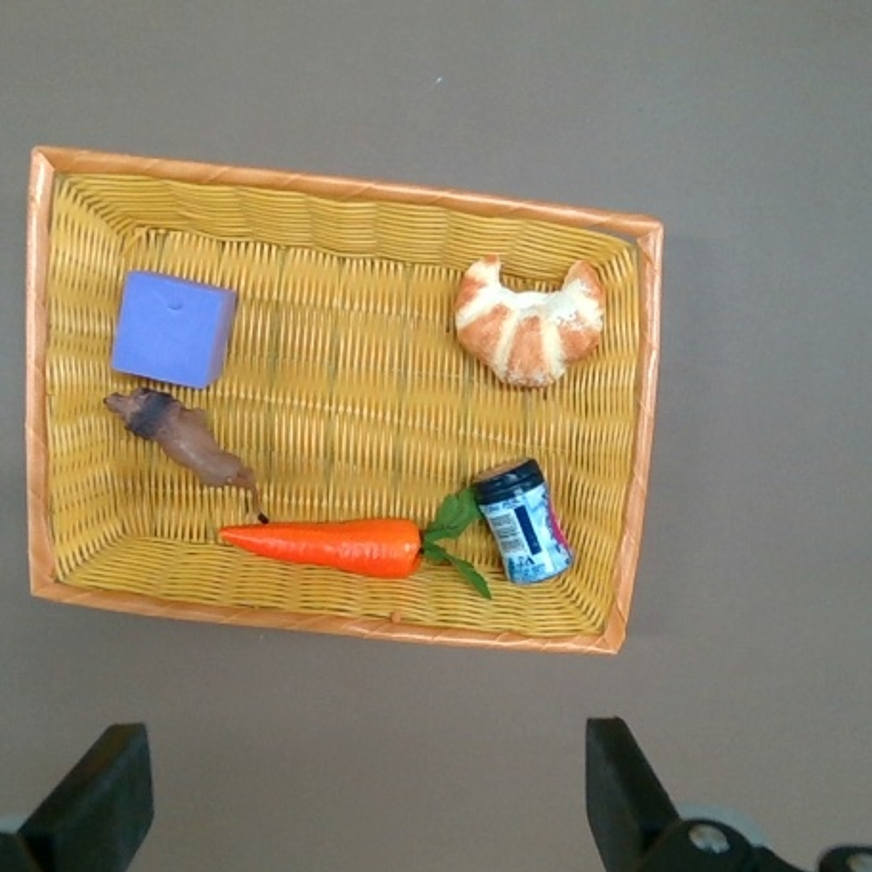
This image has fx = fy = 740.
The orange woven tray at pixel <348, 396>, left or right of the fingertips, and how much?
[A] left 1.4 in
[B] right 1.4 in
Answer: A
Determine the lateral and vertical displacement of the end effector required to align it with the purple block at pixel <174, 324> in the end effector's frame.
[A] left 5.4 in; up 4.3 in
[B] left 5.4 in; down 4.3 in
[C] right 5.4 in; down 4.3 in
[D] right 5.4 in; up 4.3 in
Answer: A
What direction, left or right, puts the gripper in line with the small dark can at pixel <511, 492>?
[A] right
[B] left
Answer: A
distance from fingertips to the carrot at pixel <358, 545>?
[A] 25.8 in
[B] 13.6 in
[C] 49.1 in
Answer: B
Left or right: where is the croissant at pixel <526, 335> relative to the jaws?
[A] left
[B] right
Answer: B
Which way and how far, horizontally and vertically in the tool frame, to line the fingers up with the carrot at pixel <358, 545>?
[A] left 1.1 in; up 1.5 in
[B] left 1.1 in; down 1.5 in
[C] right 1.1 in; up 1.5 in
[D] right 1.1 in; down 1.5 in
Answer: B
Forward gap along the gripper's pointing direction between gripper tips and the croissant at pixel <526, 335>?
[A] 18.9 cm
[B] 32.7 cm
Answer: B
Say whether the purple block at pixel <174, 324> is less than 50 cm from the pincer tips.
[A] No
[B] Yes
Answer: B
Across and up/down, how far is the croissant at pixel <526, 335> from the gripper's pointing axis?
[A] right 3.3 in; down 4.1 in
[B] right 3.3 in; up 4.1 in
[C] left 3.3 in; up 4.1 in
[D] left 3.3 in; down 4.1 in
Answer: B
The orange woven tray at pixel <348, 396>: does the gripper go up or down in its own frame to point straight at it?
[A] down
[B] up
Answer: B
